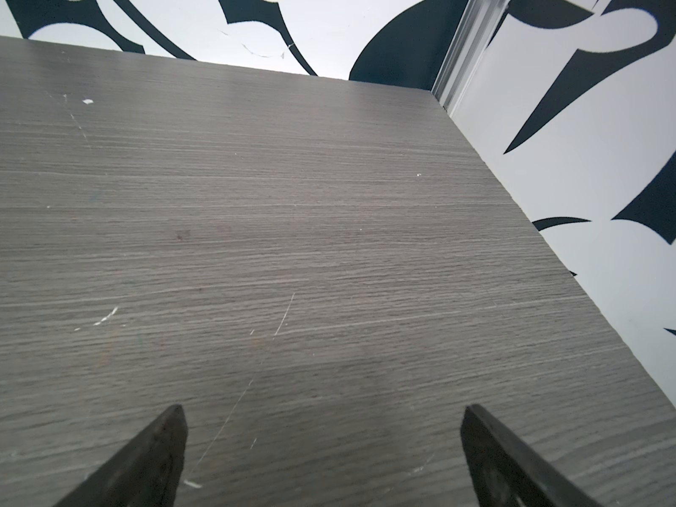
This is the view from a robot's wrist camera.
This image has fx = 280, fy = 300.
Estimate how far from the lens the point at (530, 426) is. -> 0.161 metres
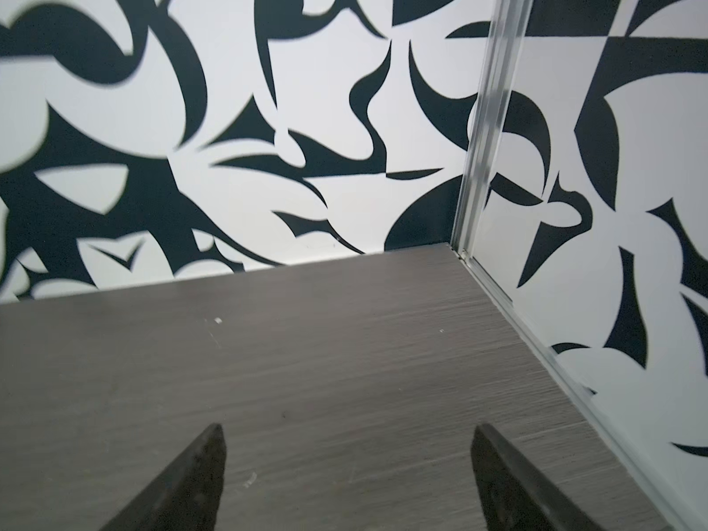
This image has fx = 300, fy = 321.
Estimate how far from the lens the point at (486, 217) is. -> 0.531 metres
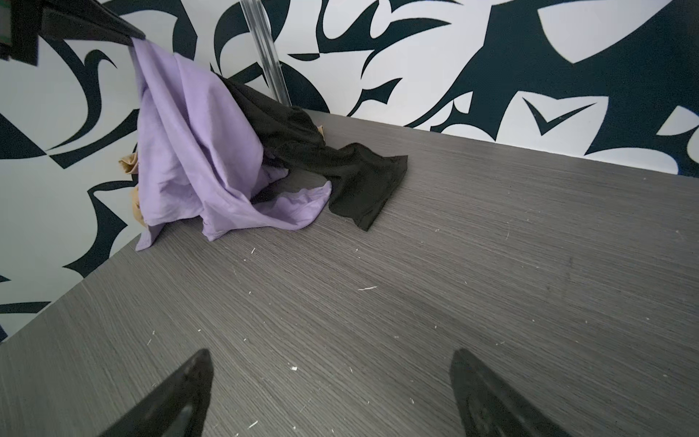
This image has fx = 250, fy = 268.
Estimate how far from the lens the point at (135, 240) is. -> 0.458 metres
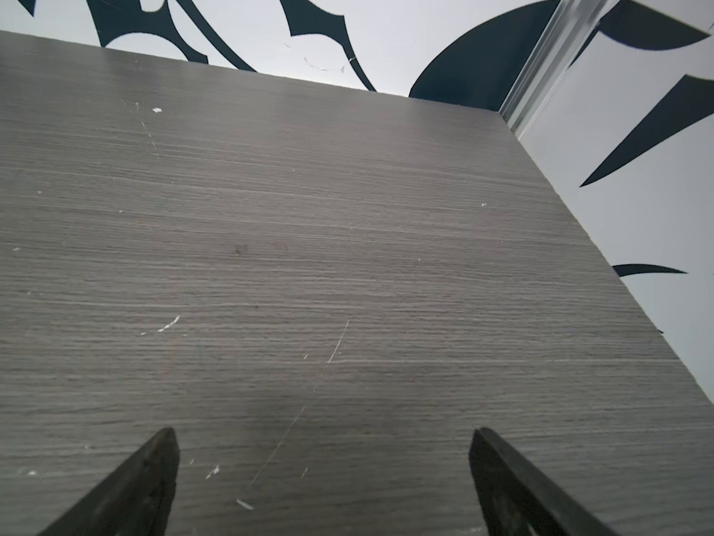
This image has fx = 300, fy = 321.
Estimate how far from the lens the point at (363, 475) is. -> 0.137 metres
